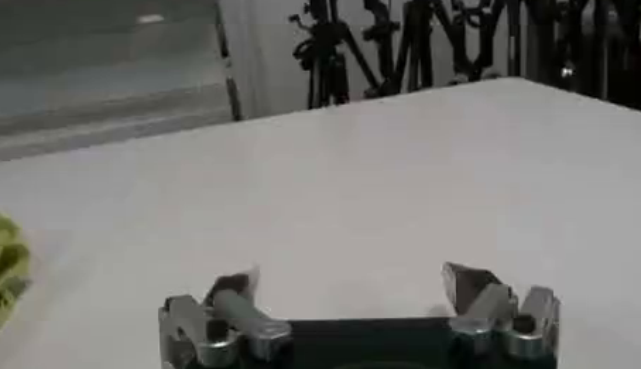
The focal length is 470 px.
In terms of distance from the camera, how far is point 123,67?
1.419 metres

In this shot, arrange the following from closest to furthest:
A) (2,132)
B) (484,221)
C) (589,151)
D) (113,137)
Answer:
(484,221)
(589,151)
(113,137)
(2,132)

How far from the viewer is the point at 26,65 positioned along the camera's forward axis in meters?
1.391

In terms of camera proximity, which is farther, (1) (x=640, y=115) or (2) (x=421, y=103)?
(2) (x=421, y=103)

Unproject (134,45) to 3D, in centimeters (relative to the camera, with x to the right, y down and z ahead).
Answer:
(-54.8, -40.8, 140.2)

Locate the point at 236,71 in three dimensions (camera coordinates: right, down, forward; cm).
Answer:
(-25.5, -34.4, 143.8)

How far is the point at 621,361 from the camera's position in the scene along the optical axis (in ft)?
0.609

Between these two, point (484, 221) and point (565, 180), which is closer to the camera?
point (484, 221)

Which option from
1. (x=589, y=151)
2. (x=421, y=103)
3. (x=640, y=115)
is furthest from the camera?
(x=421, y=103)

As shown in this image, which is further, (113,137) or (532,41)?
(532,41)

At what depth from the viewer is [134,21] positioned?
1.380 metres

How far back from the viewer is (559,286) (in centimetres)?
23.6

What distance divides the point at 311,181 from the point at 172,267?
154 mm

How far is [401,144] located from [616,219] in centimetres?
23.9

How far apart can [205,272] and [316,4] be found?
99.8 cm

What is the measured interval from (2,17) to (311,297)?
1496mm

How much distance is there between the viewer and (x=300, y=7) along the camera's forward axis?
1559 millimetres

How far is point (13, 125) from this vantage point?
130.6 cm

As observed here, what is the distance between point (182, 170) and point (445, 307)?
0.366 metres

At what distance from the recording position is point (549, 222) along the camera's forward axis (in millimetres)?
295

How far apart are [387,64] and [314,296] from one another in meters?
1.055

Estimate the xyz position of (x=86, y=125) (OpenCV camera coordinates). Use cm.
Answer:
(-57.2, -14.5, 117.0)

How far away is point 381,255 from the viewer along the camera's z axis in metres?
0.294
